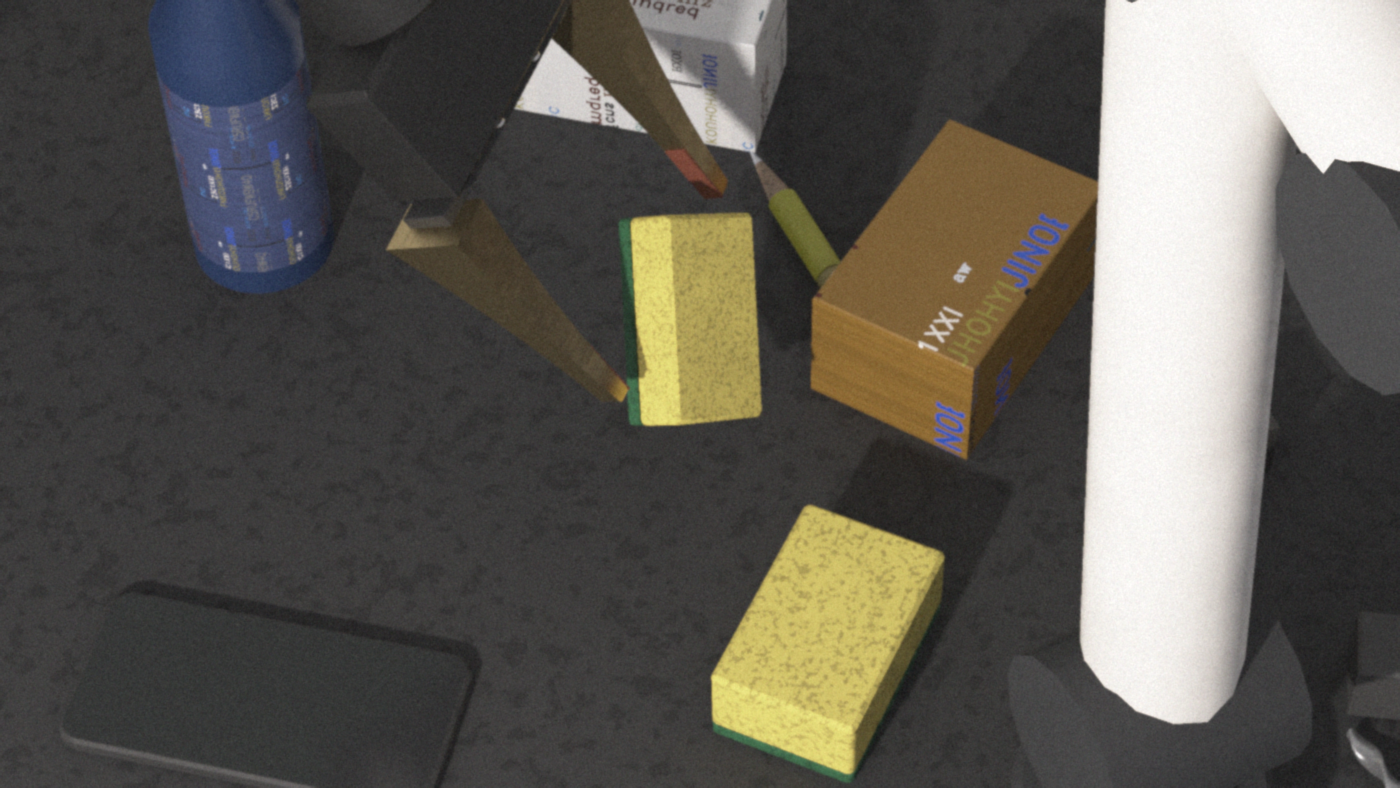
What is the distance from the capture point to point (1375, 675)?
1309mm

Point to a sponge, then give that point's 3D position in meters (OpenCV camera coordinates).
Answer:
(827, 643), at (0.052, 0.101, 1.312)

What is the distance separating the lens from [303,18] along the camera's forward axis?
159.6cm

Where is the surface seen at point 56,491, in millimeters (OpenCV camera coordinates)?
(-281, 43, 1417)

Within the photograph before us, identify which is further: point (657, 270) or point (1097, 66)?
point (1097, 66)

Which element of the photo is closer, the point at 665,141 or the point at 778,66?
the point at 665,141

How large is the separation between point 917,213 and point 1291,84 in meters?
0.489

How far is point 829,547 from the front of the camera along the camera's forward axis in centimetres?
134.2

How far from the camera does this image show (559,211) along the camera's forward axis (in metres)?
1.514

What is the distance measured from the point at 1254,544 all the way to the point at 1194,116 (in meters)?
0.227

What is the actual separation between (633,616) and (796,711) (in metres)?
0.107

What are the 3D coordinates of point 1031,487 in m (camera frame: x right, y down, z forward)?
(0.144, 0.041, 1.410)

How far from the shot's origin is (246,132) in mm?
1402

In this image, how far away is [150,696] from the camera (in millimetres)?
1339

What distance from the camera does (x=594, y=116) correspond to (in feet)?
5.065

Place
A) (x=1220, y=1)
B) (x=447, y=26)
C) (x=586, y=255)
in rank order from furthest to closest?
(x=586, y=255) > (x=447, y=26) > (x=1220, y=1)

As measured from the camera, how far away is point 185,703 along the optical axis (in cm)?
133.7

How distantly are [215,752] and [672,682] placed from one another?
190 millimetres
